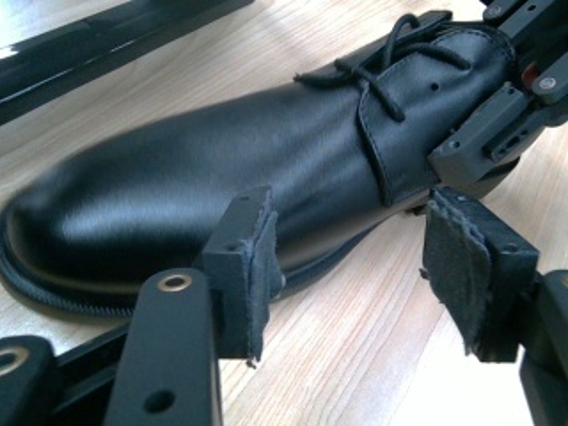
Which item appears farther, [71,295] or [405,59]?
[405,59]

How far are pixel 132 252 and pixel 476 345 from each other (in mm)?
106

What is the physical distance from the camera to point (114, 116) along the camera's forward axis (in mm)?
211

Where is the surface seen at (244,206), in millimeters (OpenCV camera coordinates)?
(-9, -2, 94)

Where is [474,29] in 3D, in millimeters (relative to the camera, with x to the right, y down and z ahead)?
(84, -81, 163)

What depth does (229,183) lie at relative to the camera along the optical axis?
14.1cm

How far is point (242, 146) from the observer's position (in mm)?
153

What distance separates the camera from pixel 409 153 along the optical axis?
15.8 cm

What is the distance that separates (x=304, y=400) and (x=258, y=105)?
12.9 cm

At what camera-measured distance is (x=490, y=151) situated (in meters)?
0.144

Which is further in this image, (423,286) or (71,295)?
(423,286)

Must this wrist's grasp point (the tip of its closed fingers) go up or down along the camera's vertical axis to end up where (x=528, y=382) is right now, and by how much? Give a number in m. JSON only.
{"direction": "down", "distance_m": 0.030}

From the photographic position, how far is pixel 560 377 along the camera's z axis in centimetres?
6.2

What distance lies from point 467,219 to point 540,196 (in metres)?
0.258

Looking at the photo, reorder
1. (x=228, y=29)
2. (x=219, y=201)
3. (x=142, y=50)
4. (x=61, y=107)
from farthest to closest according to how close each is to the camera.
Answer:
(x=228, y=29) → (x=142, y=50) → (x=61, y=107) → (x=219, y=201)

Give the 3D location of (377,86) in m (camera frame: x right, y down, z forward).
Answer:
(0.039, -0.053, 0.158)

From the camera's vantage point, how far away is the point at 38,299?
0.503 feet

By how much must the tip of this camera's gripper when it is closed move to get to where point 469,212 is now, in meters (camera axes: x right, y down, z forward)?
(0.025, -0.002, -0.023)

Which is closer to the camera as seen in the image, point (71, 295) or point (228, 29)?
point (71, 295)

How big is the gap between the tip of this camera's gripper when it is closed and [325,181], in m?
0.045

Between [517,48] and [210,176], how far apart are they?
0.467 ft

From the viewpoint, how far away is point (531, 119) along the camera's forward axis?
139 mm

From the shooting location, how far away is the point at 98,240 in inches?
5.52

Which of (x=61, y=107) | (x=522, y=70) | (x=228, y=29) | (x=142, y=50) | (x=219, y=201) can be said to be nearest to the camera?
(x=219, y=201)

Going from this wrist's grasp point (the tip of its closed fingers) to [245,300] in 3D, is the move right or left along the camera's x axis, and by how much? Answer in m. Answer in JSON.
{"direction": "left", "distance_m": 0.026}

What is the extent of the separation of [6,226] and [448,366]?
21.0cm

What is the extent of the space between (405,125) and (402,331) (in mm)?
107
